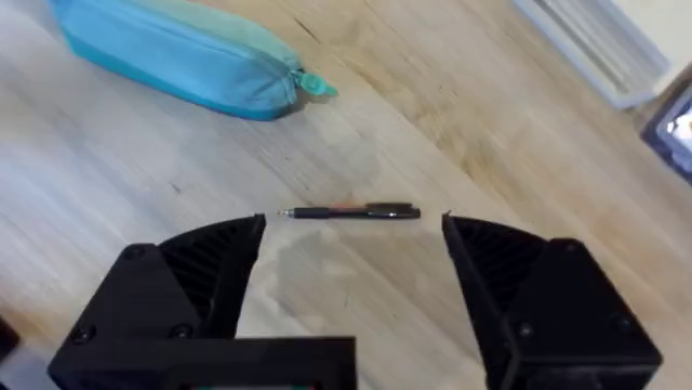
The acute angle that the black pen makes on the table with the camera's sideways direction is 0°.
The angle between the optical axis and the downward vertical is 5°.
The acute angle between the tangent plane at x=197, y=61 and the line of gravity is 25°.
